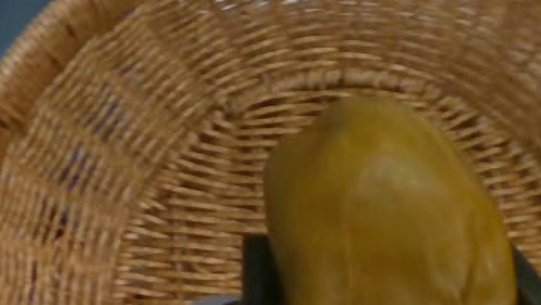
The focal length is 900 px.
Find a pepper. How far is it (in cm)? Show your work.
Position in the image: (391, 255)
Endpoints: (280, 277), (512, 248)
Size in the image = sqrt((512 - 280)**2 + (277 - 248)**2) = 234 px
Physical size ~ 4.0 cm
Distance from the camera = focal length * physical size / size in the image = 900 * 4.0 / 234 = 15.4 cm
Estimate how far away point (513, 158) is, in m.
0.34
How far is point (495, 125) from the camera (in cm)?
34.1
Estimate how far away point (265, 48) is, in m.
0.35
